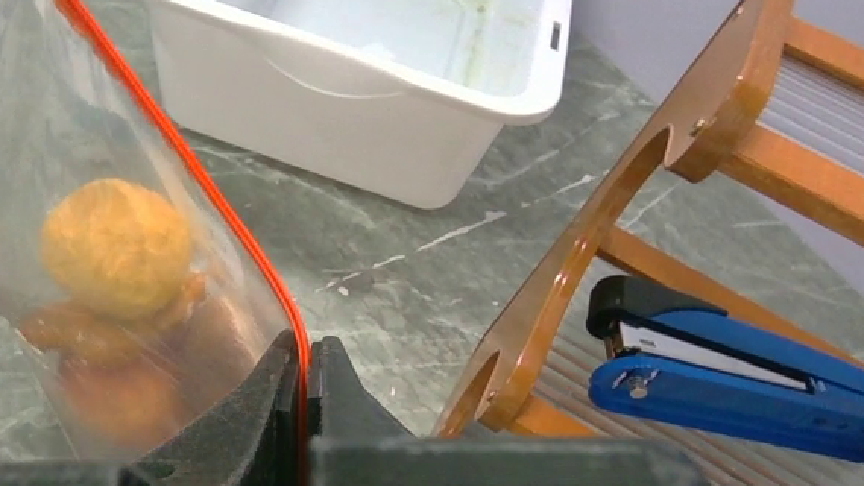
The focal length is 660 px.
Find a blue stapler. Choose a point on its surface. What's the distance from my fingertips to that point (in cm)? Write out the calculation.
Where the fingertips would meet: at (309, 348), depth ≈ 14.9 cm
Blue stapler: at (705, 374), depth ≈ 27.6 cm
Forward = object depth - fingertip depth = 27.6 - 14.9 = 12.7 cm
Right of the fingertips ≈ 16.2 cm
Down from the fingertips ≈ 2.7 cm
Distance = √(forward² + right² + down²) = √(12.7² + 16.2² + 2.7²) = 20.8 cm
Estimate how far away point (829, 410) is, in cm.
28.8
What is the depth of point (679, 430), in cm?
31.8
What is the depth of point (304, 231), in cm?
52.1
